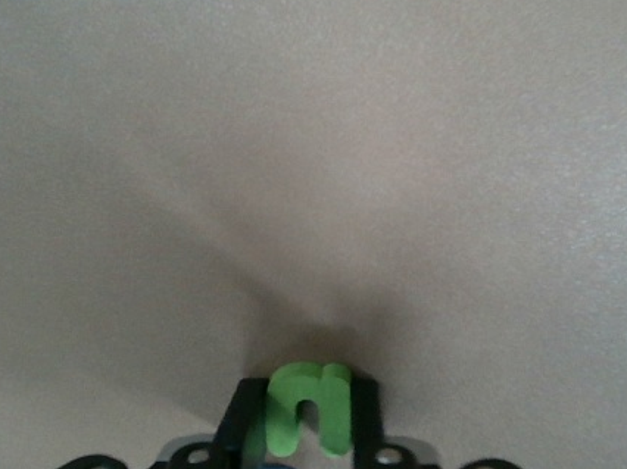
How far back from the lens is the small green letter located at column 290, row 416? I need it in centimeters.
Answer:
15.4 centimeters
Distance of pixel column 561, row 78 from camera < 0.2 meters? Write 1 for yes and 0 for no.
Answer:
1
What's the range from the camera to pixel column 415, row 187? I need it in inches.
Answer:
5.6 inches
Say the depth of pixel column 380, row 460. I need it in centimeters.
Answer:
11.8 centimeters
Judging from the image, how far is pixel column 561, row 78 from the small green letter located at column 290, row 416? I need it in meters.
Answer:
0.110 meters
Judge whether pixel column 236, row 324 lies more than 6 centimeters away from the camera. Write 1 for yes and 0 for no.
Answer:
1
